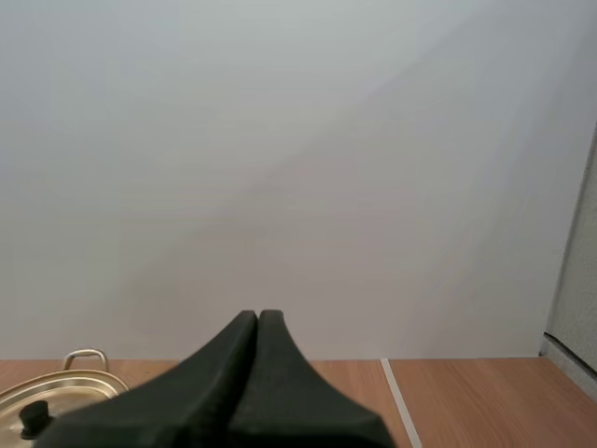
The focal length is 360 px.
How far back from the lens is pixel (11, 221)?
approximately 49.1 centimetres
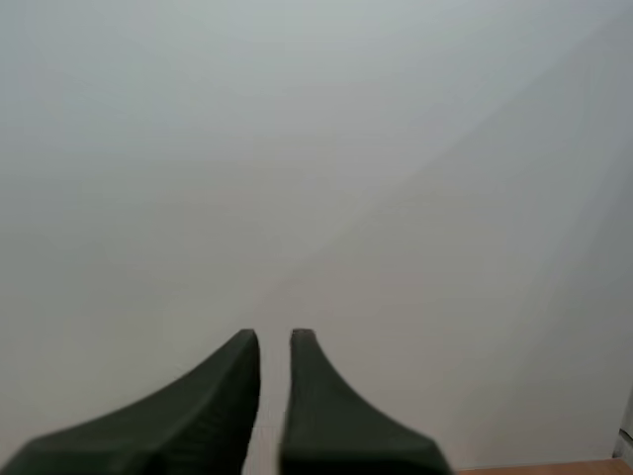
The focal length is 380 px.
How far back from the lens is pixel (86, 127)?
approximately 34.8 centimetres
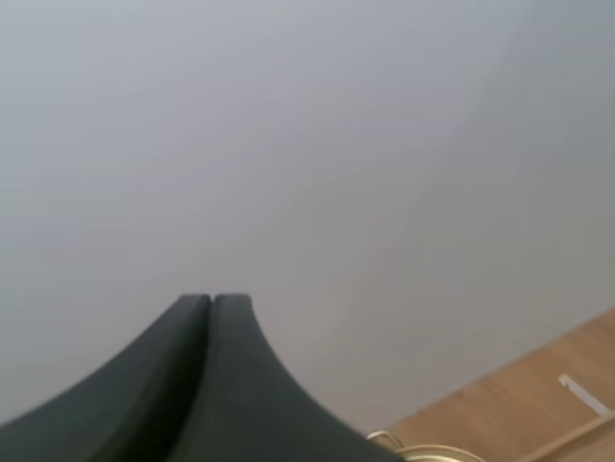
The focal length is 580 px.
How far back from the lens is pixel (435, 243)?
approximately 66.6 centimetres
